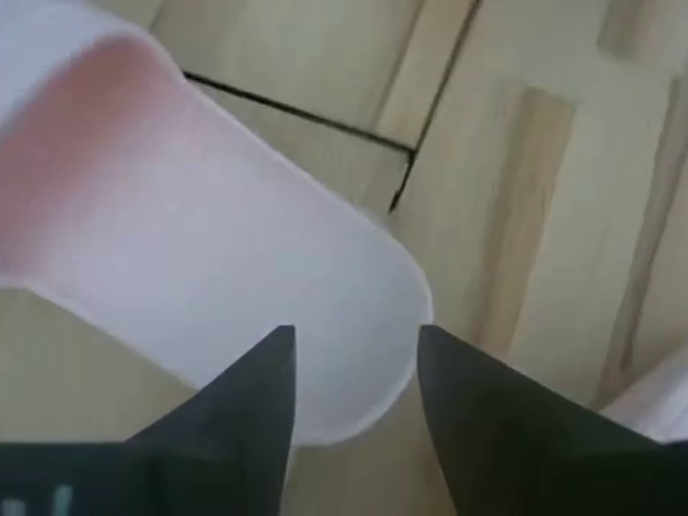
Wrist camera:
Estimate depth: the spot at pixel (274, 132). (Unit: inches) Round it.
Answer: 8 inches
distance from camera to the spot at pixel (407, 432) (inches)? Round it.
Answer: 8 inches
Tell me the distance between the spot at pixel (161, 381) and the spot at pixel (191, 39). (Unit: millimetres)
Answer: 183 millimetres
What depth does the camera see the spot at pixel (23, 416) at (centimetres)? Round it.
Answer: 16 centimetres
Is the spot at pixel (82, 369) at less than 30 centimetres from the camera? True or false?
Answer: True
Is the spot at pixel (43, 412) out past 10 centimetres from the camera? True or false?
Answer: True
